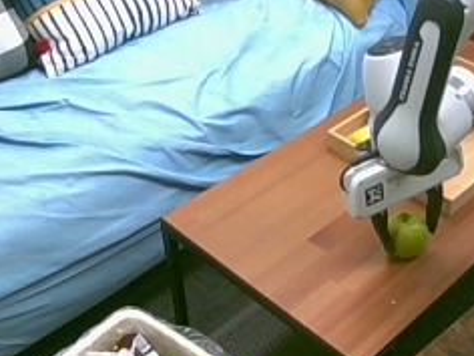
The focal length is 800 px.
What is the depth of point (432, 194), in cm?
123.6
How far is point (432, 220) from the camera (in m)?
1.267
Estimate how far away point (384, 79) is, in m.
1.081
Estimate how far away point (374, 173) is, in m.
1.155
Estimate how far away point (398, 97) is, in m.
0.984
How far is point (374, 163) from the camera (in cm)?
116.6
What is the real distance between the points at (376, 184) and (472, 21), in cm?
33.9
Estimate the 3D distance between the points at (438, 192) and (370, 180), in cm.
14.3
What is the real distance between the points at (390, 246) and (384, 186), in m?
0.117
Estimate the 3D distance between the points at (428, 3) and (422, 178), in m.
0.362
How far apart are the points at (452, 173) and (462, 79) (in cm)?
22.3
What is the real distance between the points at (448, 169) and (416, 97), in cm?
28.7
